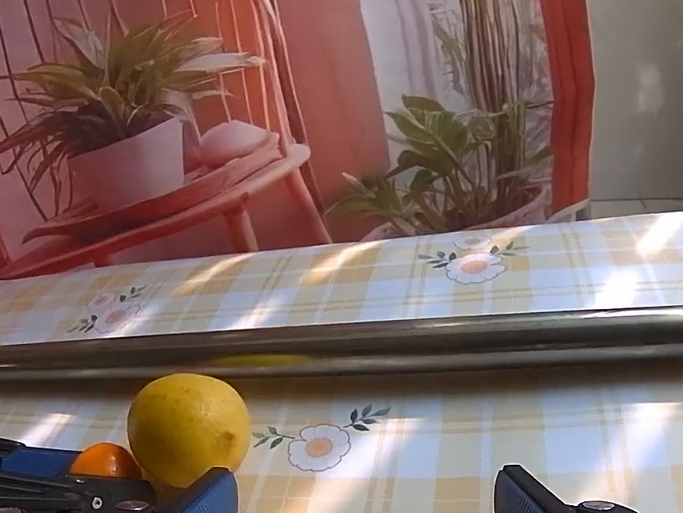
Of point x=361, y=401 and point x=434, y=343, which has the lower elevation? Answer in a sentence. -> The one that's lower is point x=361, y=401.
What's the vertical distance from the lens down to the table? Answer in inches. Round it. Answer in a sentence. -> The lens's height over the table is 8 inches.
